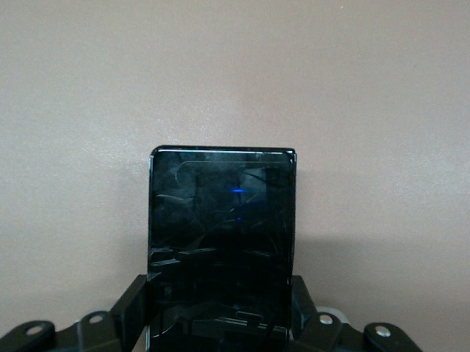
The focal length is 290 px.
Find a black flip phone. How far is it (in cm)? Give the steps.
Position in the image: (222, 202)
Endpoints: (148, 248), (293, 250)
Span in pixels = √((293 - 148)² + (250 - 248)²) = 145 px
True span ≈ 6.9 cm
Distance = focal length · true span / span in pixels = 290 · 6.9 / 145 = 13.8 cm
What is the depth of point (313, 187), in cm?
17.7
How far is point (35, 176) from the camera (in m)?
0.166
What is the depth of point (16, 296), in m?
0.160
